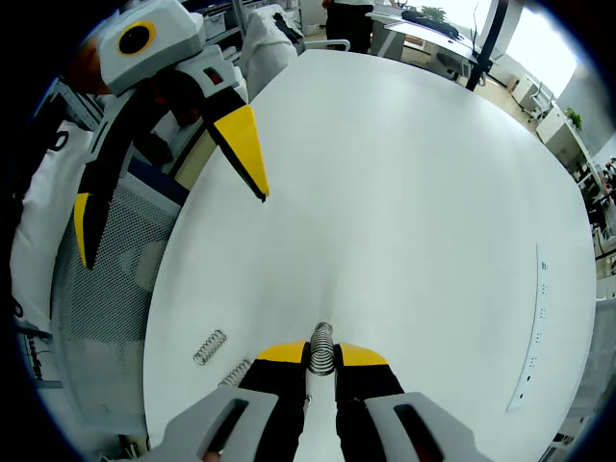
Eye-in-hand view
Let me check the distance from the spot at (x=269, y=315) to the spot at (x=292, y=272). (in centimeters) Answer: 5.1 centimeters
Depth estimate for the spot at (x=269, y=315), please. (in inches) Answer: 7.8 inches
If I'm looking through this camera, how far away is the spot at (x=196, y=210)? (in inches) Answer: 9.3 inches
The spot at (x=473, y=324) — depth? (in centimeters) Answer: 18.3 centimeters
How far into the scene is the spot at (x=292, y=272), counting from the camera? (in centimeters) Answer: 21.0 centimeters
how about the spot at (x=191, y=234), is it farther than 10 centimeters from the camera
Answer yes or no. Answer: yes
